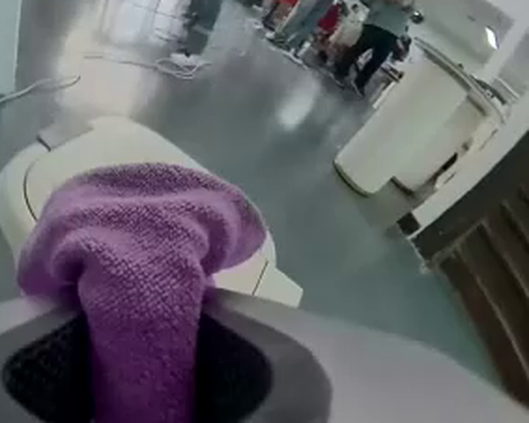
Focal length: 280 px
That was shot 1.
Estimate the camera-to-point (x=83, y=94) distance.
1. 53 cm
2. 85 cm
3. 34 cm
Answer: 2. 85 cm
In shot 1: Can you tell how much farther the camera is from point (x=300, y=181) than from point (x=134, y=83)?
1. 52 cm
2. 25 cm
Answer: 2. 25 cm
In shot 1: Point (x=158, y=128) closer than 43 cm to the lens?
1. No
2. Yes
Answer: 1. No
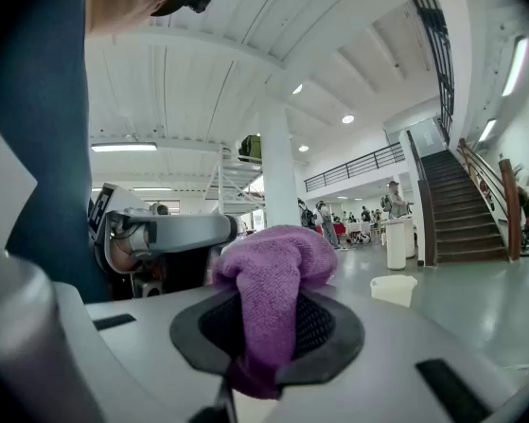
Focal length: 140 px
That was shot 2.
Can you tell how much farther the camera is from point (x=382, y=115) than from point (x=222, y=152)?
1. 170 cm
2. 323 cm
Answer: 2. 323 cm
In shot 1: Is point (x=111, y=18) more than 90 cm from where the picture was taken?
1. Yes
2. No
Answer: 1. Yes
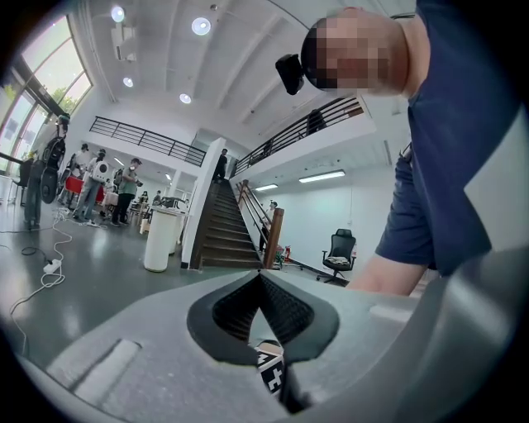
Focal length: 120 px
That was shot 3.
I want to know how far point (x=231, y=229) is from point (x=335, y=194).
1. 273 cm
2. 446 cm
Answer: 1. 273 cm
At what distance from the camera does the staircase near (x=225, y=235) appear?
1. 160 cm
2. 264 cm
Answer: 2. 264 cm
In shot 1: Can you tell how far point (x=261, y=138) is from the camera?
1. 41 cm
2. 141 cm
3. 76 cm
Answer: 2. 141 cm
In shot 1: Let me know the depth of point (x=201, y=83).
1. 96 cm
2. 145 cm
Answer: 2. 145 cm
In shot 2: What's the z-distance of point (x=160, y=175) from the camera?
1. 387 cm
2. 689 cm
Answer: 1. 387 cm
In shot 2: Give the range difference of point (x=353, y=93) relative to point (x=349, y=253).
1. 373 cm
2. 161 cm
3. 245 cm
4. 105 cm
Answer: 4. 105 cm
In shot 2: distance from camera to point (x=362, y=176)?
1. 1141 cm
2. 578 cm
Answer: 2. 578 cm
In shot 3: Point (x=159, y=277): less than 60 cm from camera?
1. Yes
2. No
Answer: 2. No
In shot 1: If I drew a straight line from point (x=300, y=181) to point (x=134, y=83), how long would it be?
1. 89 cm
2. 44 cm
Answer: 1. 89 cm
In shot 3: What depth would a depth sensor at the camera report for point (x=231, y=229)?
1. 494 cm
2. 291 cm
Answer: 2. 291 cm
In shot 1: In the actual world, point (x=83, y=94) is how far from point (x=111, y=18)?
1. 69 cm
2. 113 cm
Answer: 2. 113 cm
